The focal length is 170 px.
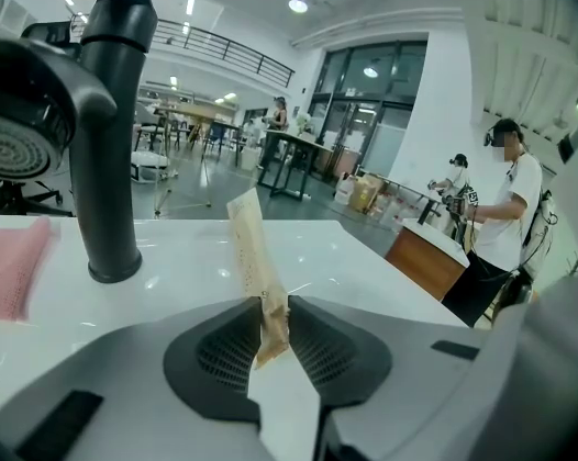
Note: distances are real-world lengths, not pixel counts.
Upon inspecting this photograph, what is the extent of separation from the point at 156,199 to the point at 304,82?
5.78m

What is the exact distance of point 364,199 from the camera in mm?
2870

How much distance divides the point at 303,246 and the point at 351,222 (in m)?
2.15

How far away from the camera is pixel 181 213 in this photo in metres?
1.02

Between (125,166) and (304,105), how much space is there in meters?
5.88

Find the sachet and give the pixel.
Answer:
[251, 248]

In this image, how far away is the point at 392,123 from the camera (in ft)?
9.98

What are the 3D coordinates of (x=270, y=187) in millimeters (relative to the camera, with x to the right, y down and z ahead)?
(-249, -603, 2237)

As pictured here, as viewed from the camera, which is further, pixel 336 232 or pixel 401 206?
pixel 401 206

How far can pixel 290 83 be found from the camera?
462.4 cm

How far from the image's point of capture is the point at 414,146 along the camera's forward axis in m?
2.50

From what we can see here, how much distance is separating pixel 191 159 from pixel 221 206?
5.662ft

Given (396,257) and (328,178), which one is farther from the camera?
(328,178)

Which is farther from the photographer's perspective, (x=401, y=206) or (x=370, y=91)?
(x=370, y=91)

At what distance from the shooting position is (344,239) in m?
0.31

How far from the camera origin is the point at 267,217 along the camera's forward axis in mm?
1441

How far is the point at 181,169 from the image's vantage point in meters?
1.75

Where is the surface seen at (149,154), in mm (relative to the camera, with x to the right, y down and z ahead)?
(-1283, -686, 1136)
